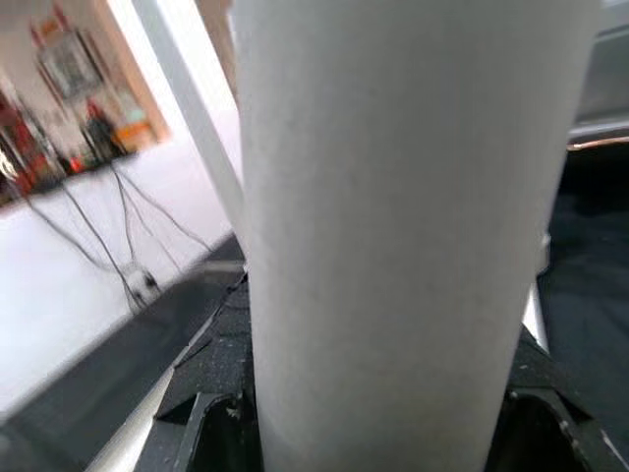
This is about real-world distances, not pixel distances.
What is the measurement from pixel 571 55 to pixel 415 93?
19 mm

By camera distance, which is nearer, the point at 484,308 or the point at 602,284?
the point at 484,308

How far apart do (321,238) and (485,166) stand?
20 mm

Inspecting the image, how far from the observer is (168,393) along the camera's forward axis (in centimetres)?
6.2

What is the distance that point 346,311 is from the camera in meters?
0.05

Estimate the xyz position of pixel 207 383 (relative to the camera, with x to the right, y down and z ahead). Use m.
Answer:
(-0.017, 0.024, 0.062)

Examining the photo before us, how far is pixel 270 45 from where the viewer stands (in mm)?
43

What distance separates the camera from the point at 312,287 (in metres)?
0.05

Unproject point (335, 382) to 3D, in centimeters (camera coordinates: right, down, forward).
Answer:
(0.3, 2.0, 5.2)

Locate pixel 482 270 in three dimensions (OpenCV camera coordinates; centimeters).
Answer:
(2.0, 0.5, 4.8)

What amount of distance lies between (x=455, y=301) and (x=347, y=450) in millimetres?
26

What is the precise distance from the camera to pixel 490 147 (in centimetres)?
4.2

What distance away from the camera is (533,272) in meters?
0.06

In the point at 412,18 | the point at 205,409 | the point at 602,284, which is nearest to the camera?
the point at 412,18

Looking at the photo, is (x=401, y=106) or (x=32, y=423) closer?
(x=401, y=106)

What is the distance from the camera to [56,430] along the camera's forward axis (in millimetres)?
460

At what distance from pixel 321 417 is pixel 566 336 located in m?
0.35

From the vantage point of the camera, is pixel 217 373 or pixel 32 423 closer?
pixel 217 373

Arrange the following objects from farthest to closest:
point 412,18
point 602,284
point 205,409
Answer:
point 602,284 → point 205,409 → point 412,18

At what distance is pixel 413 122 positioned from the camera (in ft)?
0.13

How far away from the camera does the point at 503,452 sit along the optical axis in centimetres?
6.4

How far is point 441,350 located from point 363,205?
0.02 metres
